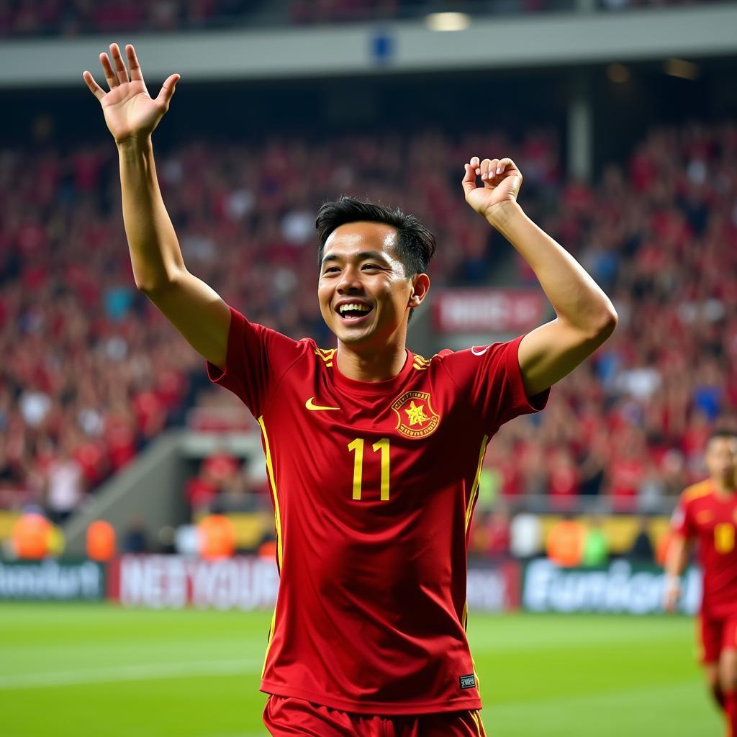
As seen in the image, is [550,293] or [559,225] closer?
[550,293]

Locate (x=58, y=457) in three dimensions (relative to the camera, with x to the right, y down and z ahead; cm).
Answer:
(-587, 168, 2806)

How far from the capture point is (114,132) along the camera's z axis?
405 centimetres

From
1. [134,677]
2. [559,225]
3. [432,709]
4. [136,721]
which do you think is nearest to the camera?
[432,709]

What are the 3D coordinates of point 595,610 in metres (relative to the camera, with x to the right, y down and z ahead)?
(3.32, 3.54, 21.62)

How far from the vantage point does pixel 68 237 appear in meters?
34.2

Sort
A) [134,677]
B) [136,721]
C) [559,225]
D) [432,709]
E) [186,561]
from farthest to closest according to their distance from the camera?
[559,225]
[186,561]
[134,677]
[136,721]
[432,709]

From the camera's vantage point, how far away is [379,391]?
4355mm

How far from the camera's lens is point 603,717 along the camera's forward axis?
12031 mm

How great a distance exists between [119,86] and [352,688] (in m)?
1.81

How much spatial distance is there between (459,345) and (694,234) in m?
5.21

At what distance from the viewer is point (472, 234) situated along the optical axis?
103ft

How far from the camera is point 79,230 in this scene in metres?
34.4

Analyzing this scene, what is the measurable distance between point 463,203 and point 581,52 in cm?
409

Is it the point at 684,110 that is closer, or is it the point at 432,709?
the point at 432,709

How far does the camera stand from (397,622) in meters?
4.14

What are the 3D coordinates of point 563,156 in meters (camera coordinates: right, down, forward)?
(4.49, -4.89, 34.16)

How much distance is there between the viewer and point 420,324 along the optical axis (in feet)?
98.9

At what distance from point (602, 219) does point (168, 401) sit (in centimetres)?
952

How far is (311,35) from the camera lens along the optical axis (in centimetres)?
3272

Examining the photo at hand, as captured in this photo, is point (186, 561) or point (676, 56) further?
point (676, 56)

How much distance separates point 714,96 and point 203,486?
15.6 metres

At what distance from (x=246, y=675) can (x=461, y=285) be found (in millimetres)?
17547
